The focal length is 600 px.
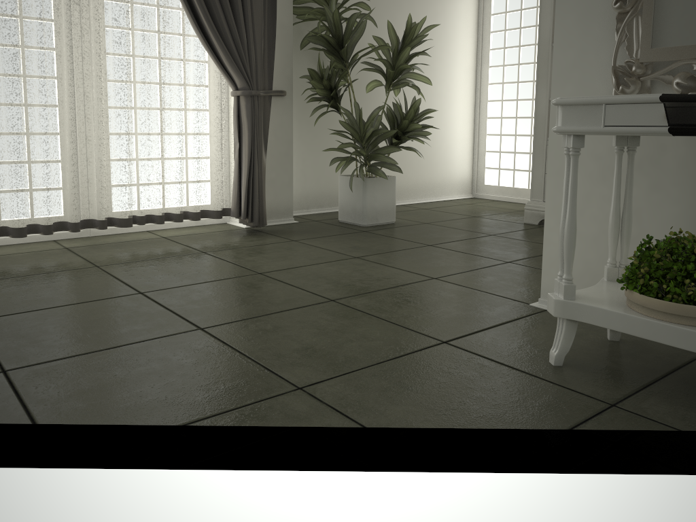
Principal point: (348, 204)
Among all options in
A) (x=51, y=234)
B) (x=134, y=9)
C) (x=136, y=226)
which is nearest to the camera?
(x=51, y=234)

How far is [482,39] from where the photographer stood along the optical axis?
239 inches

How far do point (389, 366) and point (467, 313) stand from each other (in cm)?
63

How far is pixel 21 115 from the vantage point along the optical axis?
3.23m

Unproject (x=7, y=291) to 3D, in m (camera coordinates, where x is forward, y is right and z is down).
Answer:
(2.58, -1.46, 0.37)

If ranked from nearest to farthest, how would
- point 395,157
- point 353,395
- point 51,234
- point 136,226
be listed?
point 353,395 < point 51,234 < point 136,226 < point 395,157

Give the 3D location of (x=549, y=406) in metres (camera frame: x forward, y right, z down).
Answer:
(1.55, 0.52, 0.52)

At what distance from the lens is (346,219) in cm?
452

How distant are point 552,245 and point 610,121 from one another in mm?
860

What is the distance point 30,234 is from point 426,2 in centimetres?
393

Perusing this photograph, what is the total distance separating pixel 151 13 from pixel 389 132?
1.71 meters

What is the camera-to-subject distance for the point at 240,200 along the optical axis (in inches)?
156

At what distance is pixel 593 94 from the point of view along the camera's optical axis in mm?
2205

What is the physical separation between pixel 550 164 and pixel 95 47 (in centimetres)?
260

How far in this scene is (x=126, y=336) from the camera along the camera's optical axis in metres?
2.04

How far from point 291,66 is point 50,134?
1.73 meters

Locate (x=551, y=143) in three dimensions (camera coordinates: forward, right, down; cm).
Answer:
(235, 80, -24)

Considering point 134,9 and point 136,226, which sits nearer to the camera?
point 134,9

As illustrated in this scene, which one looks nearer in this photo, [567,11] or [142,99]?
[567,11]

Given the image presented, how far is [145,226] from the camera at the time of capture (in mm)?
4077

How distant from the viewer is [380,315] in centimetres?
230

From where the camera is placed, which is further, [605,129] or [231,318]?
[231,318]

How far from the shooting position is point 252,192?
3917 mm
